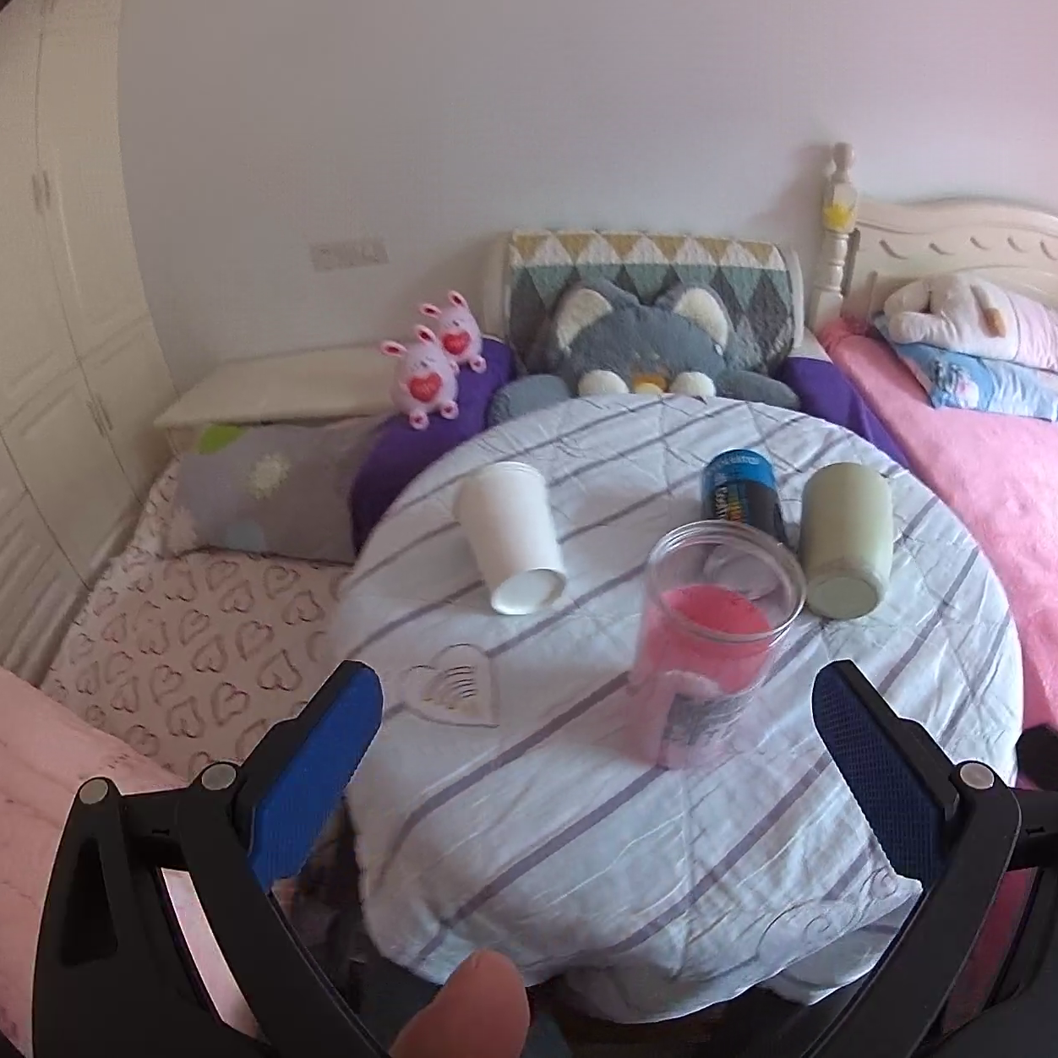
**Question:** Can you measure the striped cloth at 522,834 to the dark can at 738,480?
**Answer:** 28.5 centimetres

**Question:** how wide would u say the white paper cup at 504,514 is
**Answer:** 5.9 centimetres

**Question:** Need to know the nearer one: the striped cloth or the white paper cup at 504,514.
**Answer:** the striped cloth

